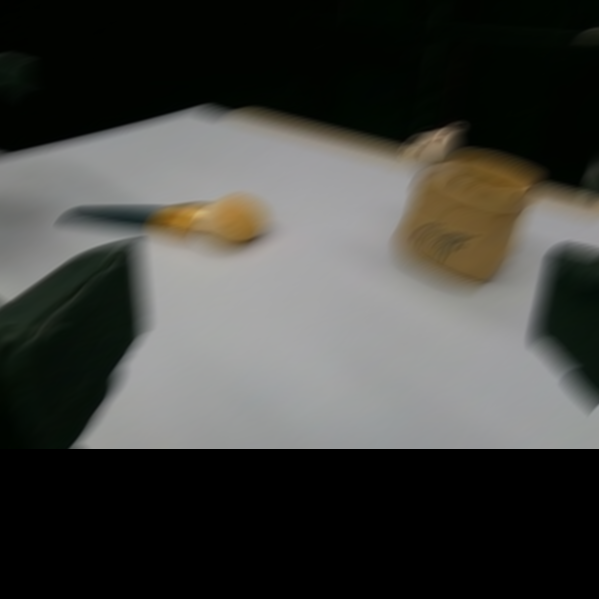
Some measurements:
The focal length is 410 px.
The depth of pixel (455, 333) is 0.256 m.
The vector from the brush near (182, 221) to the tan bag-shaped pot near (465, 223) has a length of 0.224 m.
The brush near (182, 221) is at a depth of 0.348 m.
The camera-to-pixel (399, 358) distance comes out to 0.240 m.
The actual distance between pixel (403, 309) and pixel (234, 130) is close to 0.433 m.
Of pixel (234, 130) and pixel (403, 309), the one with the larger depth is pixel (234, 130).
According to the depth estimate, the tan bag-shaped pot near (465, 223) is 0.276 m from the camera.
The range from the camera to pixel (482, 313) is 0.273 m.
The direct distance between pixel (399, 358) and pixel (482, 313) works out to 0.074 m.
